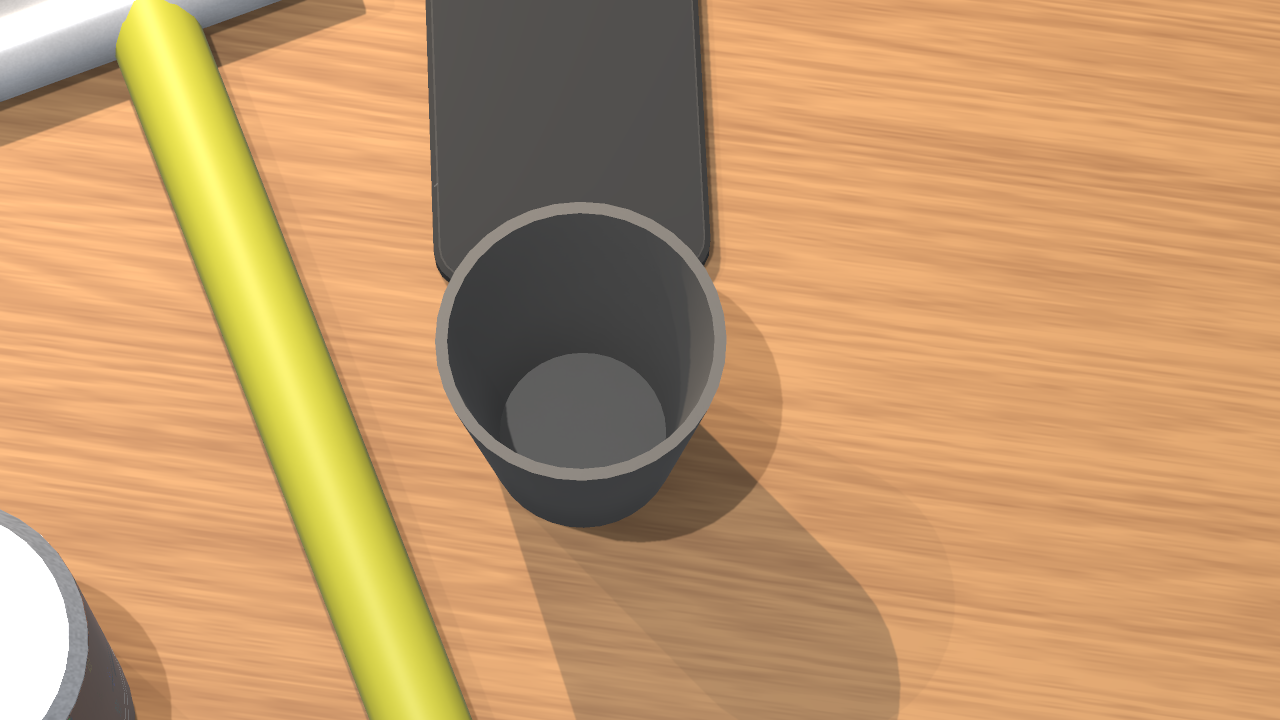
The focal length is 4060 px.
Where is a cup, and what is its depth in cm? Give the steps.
Position in the image: (581, 357)
Edge pixels: (502, 224), (668, 473)
Size in pixels = √((668 - 502)² + (473 - 224)²) = 299 px
True size ≈ 7.7 cm
Depth = focal length · true size / size in pixels = 4060 · 7.7 / 299 = 104.6 cm
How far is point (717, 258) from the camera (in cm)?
111.1
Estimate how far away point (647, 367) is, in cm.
108.9
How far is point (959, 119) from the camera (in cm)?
112.3
